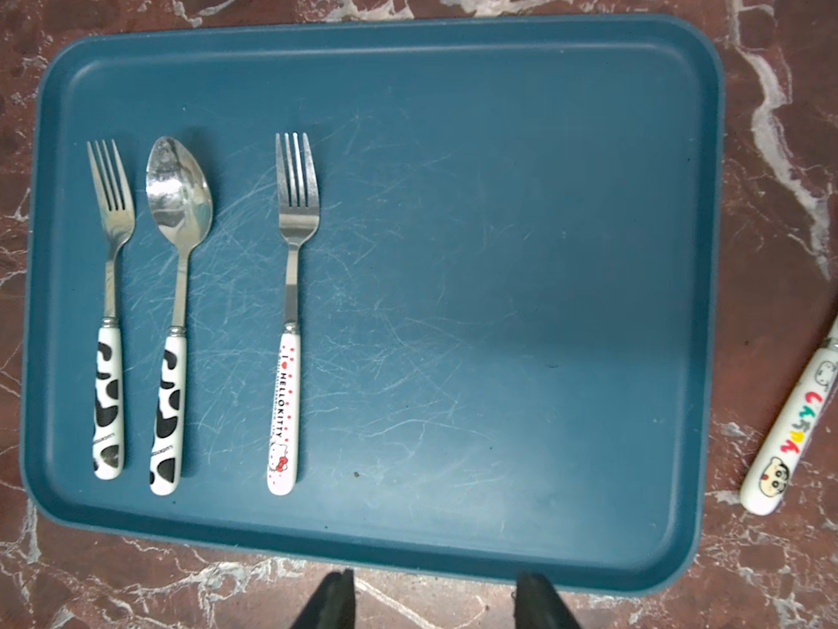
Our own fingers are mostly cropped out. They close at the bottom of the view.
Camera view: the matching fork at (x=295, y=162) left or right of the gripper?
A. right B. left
B. left
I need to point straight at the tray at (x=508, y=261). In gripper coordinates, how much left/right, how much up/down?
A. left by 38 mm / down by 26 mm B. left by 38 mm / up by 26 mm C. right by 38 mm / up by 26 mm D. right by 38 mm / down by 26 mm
C. right by 38 mm / up by 26 mm
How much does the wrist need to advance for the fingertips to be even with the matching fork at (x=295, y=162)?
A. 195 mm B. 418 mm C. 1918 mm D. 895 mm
A. 195 mm
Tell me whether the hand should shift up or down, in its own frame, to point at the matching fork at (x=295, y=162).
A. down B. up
B. up
